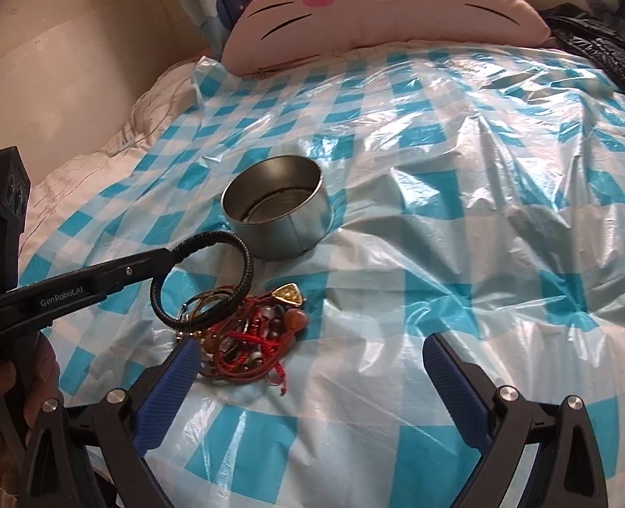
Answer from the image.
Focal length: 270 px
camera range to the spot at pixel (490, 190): 19.5 cm
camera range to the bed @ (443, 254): 19.1 cm
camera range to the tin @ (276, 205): 28.3 cm
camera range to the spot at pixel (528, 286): 14.6 cm
